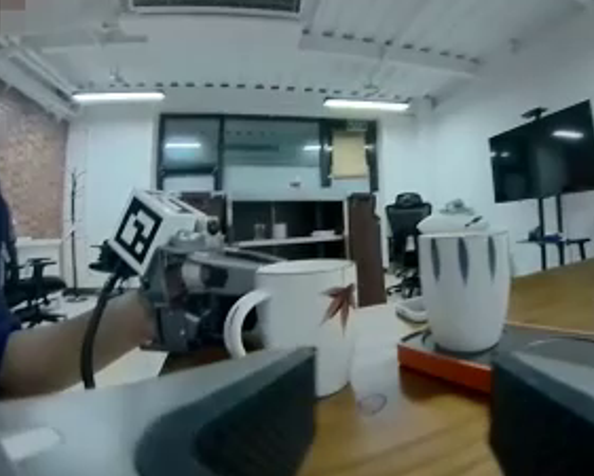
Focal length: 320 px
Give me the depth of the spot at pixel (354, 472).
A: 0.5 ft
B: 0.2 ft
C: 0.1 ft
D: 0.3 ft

A

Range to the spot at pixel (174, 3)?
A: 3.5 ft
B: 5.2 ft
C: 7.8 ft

C

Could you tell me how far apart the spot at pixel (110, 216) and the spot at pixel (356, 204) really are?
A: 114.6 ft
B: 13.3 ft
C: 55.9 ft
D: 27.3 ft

B

